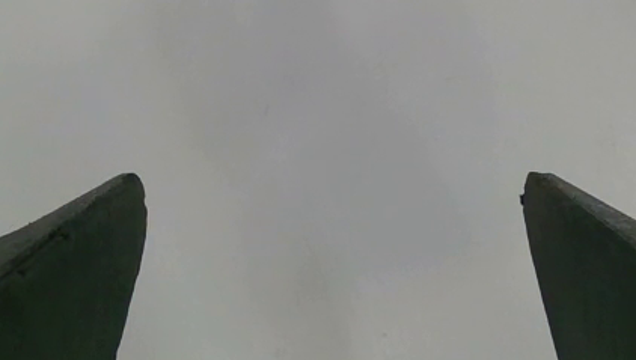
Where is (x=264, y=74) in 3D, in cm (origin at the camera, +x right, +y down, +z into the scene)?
(-2.5, -4.9, 30.1)

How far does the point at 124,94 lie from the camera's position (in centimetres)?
33.9

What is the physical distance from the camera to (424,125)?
26.5 cm

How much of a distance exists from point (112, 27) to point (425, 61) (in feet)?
0.58

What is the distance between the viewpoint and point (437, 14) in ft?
0.87

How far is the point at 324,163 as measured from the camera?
28.4cm

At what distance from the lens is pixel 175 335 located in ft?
1.02

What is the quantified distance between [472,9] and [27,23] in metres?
0.26

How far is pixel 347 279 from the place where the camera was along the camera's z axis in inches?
10.83

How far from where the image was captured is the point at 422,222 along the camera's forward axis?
262mm

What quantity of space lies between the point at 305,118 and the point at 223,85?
48 millimetres

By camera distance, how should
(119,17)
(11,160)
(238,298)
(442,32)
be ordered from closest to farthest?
1. (442,32)
2. (238,298)
3. (119,17)
4. (11,160)

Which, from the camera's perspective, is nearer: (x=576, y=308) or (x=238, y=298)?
(x=576, y=308)

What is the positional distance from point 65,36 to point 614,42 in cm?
28.4

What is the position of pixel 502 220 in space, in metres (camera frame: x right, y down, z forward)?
(0.070, 0.015, 0.248)

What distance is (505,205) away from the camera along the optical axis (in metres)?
0.25

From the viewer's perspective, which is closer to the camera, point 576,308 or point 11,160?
point 576,308

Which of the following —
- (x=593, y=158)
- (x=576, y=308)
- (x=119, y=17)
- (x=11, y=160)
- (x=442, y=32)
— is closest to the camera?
(x=576, y=308)

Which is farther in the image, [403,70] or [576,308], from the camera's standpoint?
[403,70]

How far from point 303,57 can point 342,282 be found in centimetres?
10.1

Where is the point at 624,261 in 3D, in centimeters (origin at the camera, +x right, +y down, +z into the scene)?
(4.7, 1.2, 9.8)

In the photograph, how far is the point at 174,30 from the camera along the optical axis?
32.8cm

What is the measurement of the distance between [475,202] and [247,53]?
129 mm
